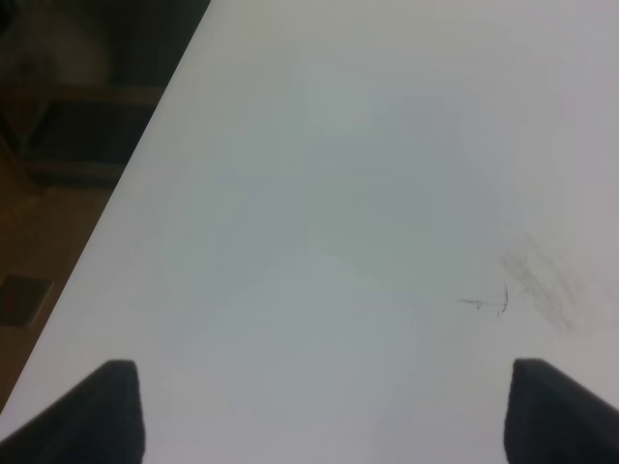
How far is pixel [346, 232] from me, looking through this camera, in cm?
43.2 centimetres
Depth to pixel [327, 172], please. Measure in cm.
46.7 centimetres
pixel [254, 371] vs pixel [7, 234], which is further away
pixel [7, 234]
